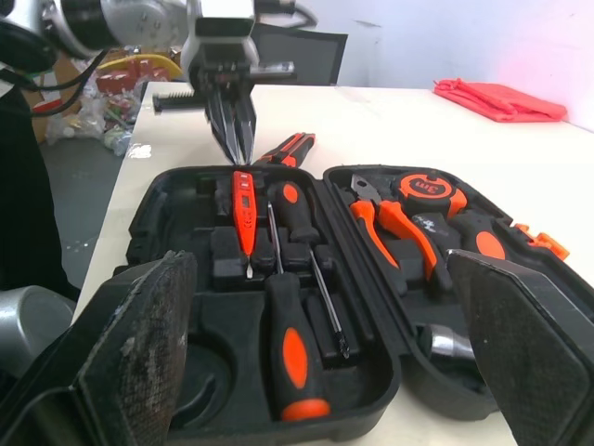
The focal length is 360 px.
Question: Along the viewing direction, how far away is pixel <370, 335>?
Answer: Pixel <370, 335> sits about 19.0 cm away.

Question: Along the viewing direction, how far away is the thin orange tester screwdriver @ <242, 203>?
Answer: The thin orange tester screwdriver @ <242, 203> sits about 27.7 cm away.

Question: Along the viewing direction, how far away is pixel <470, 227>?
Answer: Pixel <470, 227> sits about 28.1 cm away.

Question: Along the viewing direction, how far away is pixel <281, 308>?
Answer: Pixel <281, 308> sits about 19.9 cm away.

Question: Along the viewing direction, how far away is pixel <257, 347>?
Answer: Pixel <257, 347> sits about 18.0 cm away.

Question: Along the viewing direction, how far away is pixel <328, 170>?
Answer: Pixel <328, 170> sits about 33.6 cm away.

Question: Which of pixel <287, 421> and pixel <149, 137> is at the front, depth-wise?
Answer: Pixel <287, 421> is nearer.

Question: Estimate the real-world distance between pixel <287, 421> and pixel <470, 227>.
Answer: Estimated: 20.6 cm.

